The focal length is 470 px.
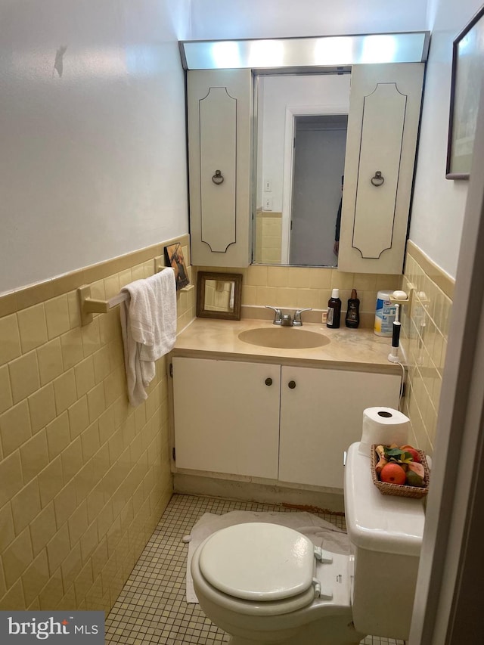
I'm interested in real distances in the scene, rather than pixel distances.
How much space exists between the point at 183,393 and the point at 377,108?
60.2 inches

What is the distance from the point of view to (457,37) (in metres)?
1.29

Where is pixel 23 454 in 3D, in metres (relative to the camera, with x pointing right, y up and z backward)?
(-0.52, -0.31, -1.11)

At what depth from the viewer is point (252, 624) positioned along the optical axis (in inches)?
49.2

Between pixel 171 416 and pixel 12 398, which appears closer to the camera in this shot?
pixel 12 398

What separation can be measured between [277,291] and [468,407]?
1.98m

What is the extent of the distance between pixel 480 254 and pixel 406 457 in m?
0.93

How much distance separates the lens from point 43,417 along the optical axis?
1.19 meters

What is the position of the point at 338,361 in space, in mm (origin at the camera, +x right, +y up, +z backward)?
(400, -160, -1953)

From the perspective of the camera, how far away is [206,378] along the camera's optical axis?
2088 mm

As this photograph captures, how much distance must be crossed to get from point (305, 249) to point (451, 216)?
3.56ft

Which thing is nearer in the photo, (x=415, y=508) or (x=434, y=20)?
(x=415, y=508)

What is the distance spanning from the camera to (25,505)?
1.13 m

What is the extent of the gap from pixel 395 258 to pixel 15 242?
168 centimetres

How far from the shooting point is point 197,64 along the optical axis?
2.14m

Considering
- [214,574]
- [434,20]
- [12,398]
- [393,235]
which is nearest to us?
[12,398]

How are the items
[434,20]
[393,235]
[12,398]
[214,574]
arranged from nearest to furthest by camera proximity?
[12,398], [214,574], [434,20], [393,235]

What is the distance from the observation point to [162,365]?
206cm

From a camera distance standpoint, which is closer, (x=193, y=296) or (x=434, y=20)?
(x=434, y=20)

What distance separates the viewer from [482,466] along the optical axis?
48 centimetres

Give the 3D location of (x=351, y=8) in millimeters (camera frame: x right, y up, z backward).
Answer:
(475, 1364, -2045)

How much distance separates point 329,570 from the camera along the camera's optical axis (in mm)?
1361

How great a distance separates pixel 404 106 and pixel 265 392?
1.37 metres
